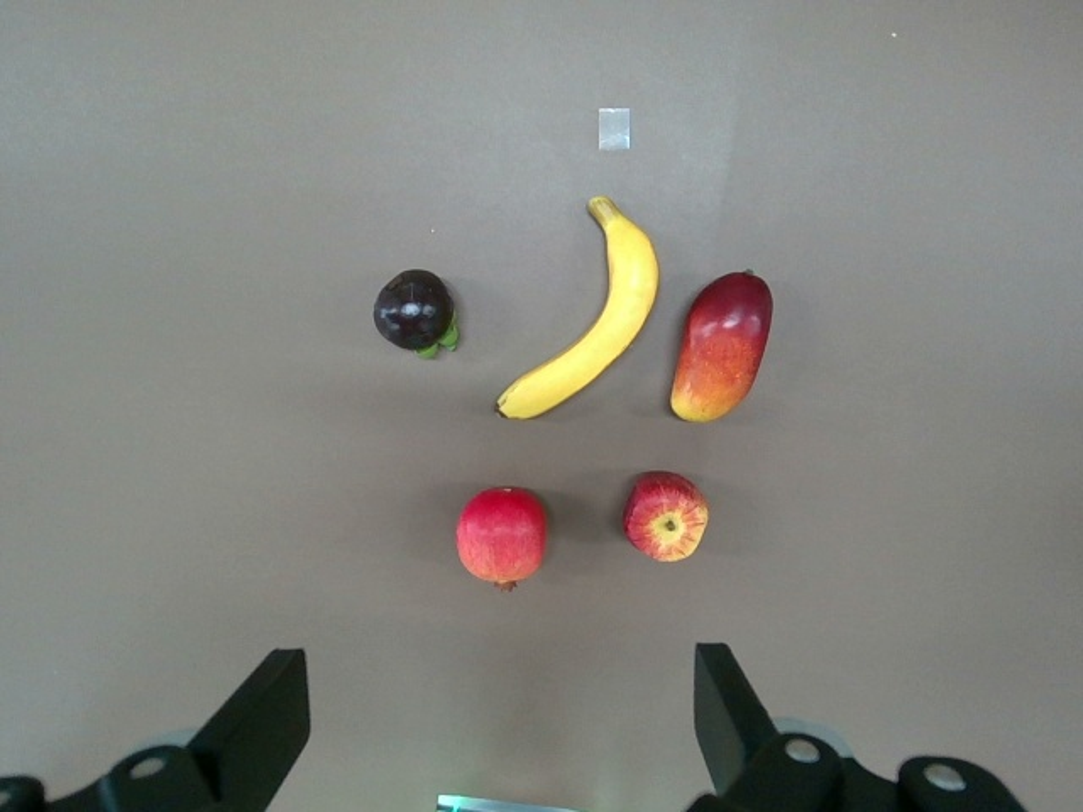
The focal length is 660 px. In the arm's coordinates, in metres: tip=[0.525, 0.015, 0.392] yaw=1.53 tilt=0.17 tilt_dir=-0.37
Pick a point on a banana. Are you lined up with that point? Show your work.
Banana: pixel (566, 373)
Where the gripper would land: (558, 379)
Error right in the picture: about 0.006 m
Error up in the picture: about 0.005 m
Picture right, in the arm's axes = (cos(yaw), sin(yaw)) = (cos(1.53), sin(1.53)) = (0.041, 0.999)
Picture up, in the arm's axes = (-sin(yaw), cos(yaw)) = (-0.999, 0.041)
Move = error right * picture right + error up * picture up = 0.006 * (0.041, 0.999) + 0.005 * (-0.999, 0.041) = (-0.005, 0.006) m
Goal = tip + move = (0.525, 0.015) + (-0.005, 0.006) = (0.520, 0.021) m
Length of the move = sqrt((-0.005)^2 + 0.006^2) = 0.008 m
Lined up (within 0.02 m)? 0.008 < 0.02, so yes
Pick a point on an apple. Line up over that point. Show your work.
Apple: pixel (667, 506)
Where the gripper would land: (558, 379)
Error right in the picture: about 0.085 m
Error up in the picture: about -0.097 m
Picture right, in the arm's axes = (cos(yaw), sin(yaw)) = (cos(1.53), sin(1.53)) = (0.041, 0.999)
Picture up, in the arm's axes = (-sin(yaw), cos(yaw)) = (-0.999, 0.041)
Move = error right * picture right + error up * picture up = 0.085 * (0.041, 0.999) + (-0.097) * (-0.999, 0.041) = (0.100, 0.081) m
Goal = tip + move = (0.525, 0.015) + (0.100, 0.081) = (0.625, 0.096) m
Length of the move = sqrt(0.100^2 + 0.081^2) = 0.129 m
Lined up already (within 0.02 m)? 0.129 >= 0.02, so no
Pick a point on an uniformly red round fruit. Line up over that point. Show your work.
Uniformly red round fruit: pixel (501, 523)
Where the gripper would land: (558, 379)
Error right in the picture: about -0.046 m
Error up in the picture: about -0.111 m
Picture right, in the arm's axes = (cos(yaw), sin(yaw)) = (cos(1.53), sin(1.53)) = (0.041, 0.999)
Picture up, in the arm's axes = (-sin(yaw), cos(yaw)) = (-0.999, 0.041)
Move = error right * picture right + error up * picture up = -0.046 * (0.041, 0.999) + (-0.111) * (-0.999, 0.041) = (0.109, -0.051) m
Goal = tip + move = (0.525, 0.015) + (0.109, -0.051) = (0.634, -0.036) m
Length of the move = sqrt(0.109^2 + (-0.051)^2) = 0.120 m
Lined up already (within 0.02 m)? 0.120 >= 0.02, so no
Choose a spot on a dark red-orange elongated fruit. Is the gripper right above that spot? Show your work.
Dark red-orange elongated fruit: pixel (728, 325)
Where the gripper would land: (558, 379)
Error right in the picture: about 0.127 m
Error up in the picture: about 0.043 m
Picture right, in the arm's axes = (cos(yaw), sin(yaw)) = (cos(1.53), sin(1.53)) = (0.041, 0.999)
Picture up, in the arm's axes = (-sin(yaw), cos(yaw)) = (-0.999, 0.041)
Move = error right * picture right + error up * picture up = 0.127 * (0.041, 0.999) + 0.043 * (-0.999, 0.041) = (-0.038, 0.129) m
Goal = tip + move = (0.525, 0.015) + (-0.038, 0.129) = (0.487, 0.144) m
Length of the move = sqrt((-0.038)^2 + 0.129^2) = 0.134 m
Lined up (within 0.02 m)? 0.134 >= 0.02, so no
